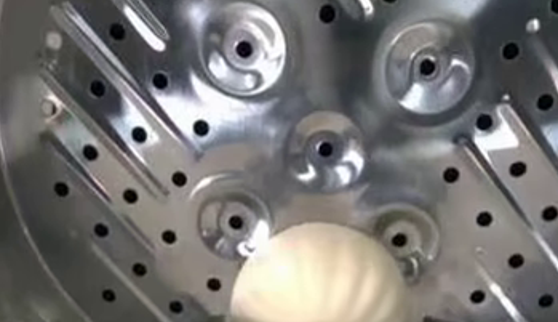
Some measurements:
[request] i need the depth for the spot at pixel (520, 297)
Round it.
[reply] The distance between the lens and the spot at pixel (520, 297) is 9 in.
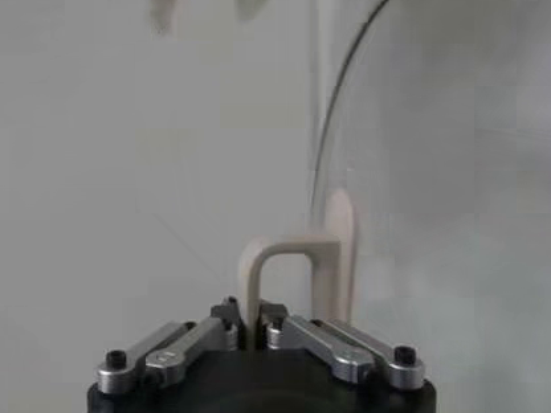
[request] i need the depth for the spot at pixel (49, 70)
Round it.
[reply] The distance between the lens and the spot at pixel (49, 70) is 20 in.
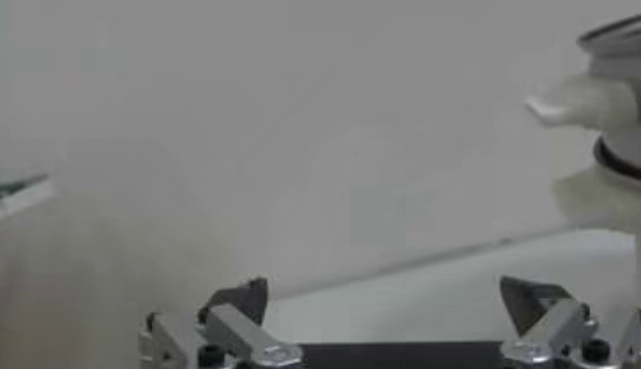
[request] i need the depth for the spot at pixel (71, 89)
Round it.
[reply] The distance between the lens and the spot at pixel (71, 89) is 27 in.
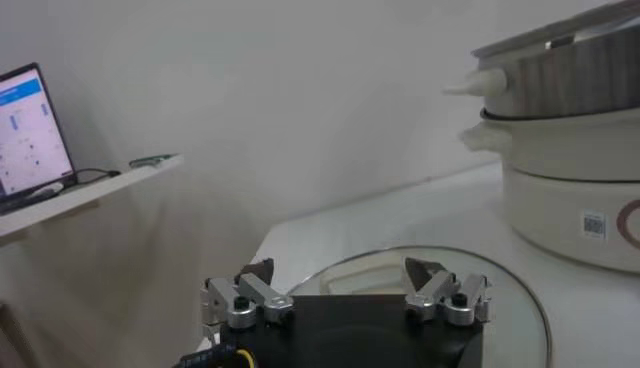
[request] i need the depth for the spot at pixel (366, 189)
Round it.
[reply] The distance between the lens and the spot at pixel (366, 189) is 28 in.
